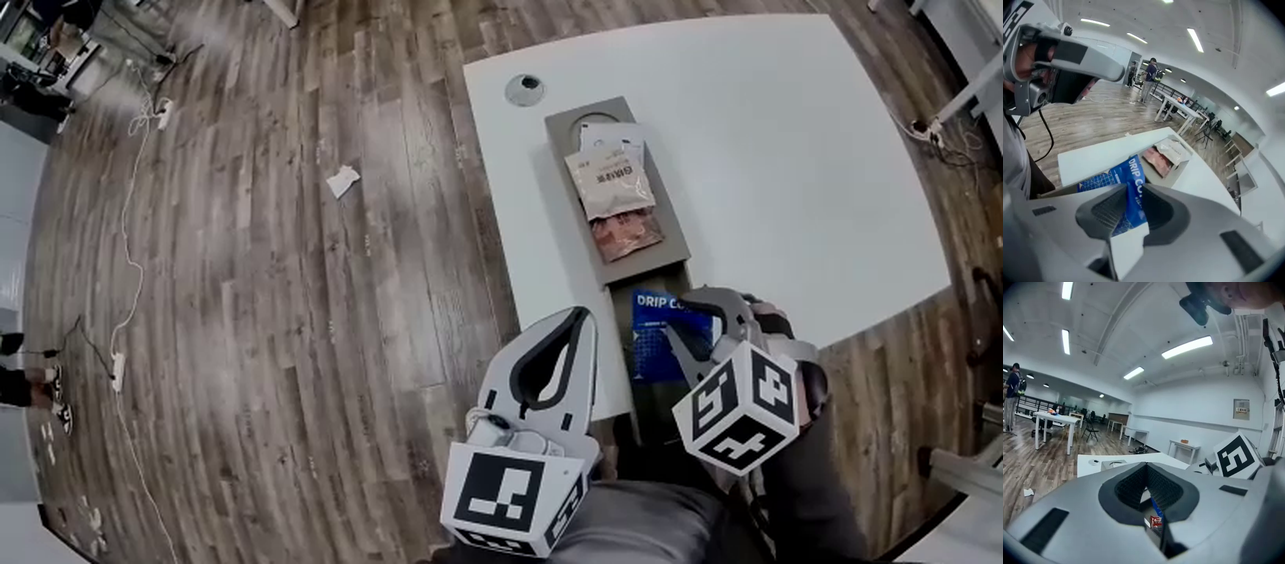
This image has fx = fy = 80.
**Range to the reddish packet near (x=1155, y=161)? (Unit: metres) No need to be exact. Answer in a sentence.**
The reddish packet near (x=1155, y=161) sits about 0.2 m away.

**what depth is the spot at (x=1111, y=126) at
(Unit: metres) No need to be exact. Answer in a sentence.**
It's roughly 1.5 m from the lens.

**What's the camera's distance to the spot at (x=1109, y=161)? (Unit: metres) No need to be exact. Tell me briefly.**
0.2 m or so.

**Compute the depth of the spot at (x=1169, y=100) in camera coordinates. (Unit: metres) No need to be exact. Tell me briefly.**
Maybe 1.9 m.

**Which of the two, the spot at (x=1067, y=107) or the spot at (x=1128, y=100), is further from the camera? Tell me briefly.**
the spot at (x=1128, y=100)

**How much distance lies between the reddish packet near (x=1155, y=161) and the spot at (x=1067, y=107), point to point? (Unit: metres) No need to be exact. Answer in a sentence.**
I get 2.2 m.

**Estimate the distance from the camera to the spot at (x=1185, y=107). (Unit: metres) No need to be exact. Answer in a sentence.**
That's 1.9 m.

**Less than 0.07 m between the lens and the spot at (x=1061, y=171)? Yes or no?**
No

